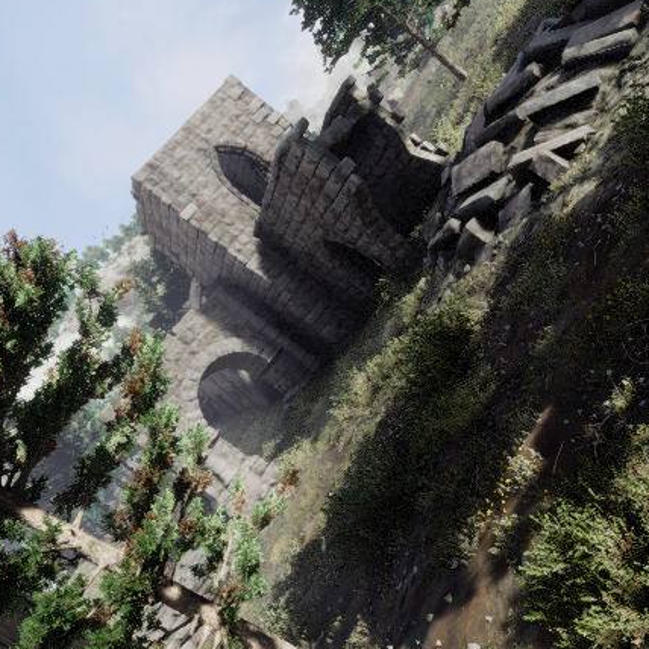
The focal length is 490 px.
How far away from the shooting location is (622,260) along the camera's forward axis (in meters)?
5.28

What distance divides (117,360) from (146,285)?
2015 inches

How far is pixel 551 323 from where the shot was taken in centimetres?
602

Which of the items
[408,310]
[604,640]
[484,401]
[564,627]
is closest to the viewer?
[604,640]

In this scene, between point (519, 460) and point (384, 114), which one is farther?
point (384, 114)

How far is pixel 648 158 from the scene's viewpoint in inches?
219

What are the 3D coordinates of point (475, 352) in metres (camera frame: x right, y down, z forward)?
(2.32, 0.46, 7.64)

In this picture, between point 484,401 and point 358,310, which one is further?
point 358,310

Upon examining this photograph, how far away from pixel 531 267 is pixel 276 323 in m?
14.2

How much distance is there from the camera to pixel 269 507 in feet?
20.0

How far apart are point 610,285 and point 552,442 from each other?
1.85 meters

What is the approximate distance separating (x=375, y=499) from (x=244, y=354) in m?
12.4

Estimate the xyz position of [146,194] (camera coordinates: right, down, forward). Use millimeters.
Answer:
(-6475, -4632, 17708)

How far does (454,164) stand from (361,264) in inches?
311

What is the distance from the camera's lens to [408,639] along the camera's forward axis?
5267 mm

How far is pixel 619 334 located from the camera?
15.3 feet

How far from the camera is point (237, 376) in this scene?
2756 centimetres

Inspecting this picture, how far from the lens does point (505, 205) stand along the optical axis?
935 centimetres

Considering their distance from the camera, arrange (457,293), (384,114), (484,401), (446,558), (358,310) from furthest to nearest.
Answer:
(358,310) > (384,114) > (457,293) > (484,401) > (446,558)

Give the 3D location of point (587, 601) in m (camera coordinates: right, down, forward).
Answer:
(1.79, 1.90, 3.26)

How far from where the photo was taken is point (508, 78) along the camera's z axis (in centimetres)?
1113

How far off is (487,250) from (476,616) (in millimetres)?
6814

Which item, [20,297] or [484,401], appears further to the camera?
[484,401]
